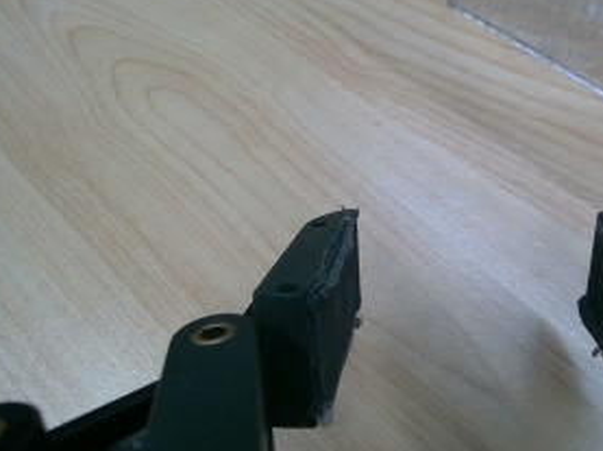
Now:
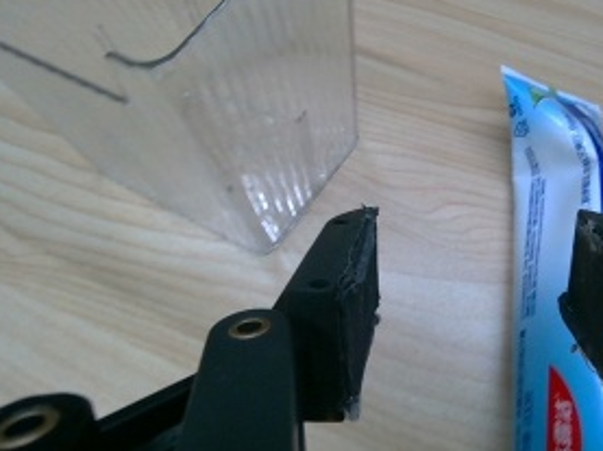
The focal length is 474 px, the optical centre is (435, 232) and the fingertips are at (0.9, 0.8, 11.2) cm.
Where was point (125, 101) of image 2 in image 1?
out of view
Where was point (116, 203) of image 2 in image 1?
[470, 38]
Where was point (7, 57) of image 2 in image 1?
out of view
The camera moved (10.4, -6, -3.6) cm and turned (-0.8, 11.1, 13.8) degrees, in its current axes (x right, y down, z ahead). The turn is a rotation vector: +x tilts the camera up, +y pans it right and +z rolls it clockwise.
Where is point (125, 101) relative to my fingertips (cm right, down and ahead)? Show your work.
Match in image 1: out of view, so can't triangulate
Depth by eye ≈ 12.9 cm
Right of the camera = (x − centre x) × depth / focal length = (125 − 435) × 12.9 / 474 = -8.4 cm
Down from the camera = (y − centre y) × depth / focal length = (101 − 232) × 12.9 / 474 = -3.6 cm
Offset = (right, down, depth) − fingertips = (-8.4, -3.6, 12.9) − (0.9, 0.8, 11.2) = (-9.3, -4.4, 1.7) cm
Between the fingers? no
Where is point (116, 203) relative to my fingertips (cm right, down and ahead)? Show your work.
Match in image 1: (470, 38)
Lens distortion: small
Corrected for the turn = (470, 38) rotated by (0.8, -11.1, -13.8) degrees = (329, 36)
Shift in x = 329 − 116 = 213 px
Pixels from centre = 329 − 435 = -106 px
Depth = (focal length × move right − pixels from centre × move ahead) / shift = (474 × 10.4 − (-106) × (-3.6)) / 213 = (4929.6 − 381.6) / 213 = 4548 / 213 = 21.4 cm
Right of the camera ≈ -14.6 cm
Down from the camera ≈ -1.3 cm
Offset = (right, down, depth) − fingertips = (-14.6, -1.3, 21.4) − (0.9, 0.8, 11.2) = (-15.5, -2.1, 10.2) cm
Between the fingers? no
